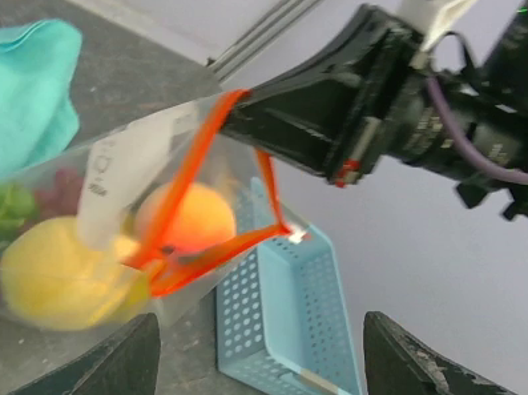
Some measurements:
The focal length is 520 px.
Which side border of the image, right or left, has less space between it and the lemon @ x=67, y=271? left
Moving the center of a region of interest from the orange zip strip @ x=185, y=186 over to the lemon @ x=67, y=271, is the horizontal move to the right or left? left
